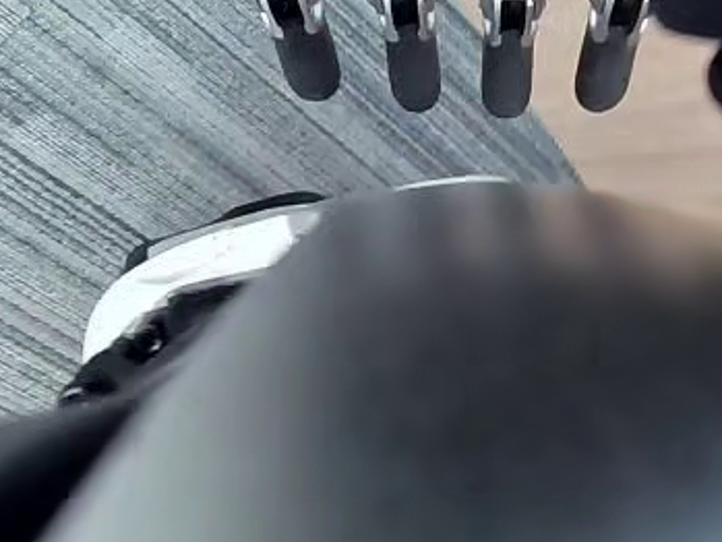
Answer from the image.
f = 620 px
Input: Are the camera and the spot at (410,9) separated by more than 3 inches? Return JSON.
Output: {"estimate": true}
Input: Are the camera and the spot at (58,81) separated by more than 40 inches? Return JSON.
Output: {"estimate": false}
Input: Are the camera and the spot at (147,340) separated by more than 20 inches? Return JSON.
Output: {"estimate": false}
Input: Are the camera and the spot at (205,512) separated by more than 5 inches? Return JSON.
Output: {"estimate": false}
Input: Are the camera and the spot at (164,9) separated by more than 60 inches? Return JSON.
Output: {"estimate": false}
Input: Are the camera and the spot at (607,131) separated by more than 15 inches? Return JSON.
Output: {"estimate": true}
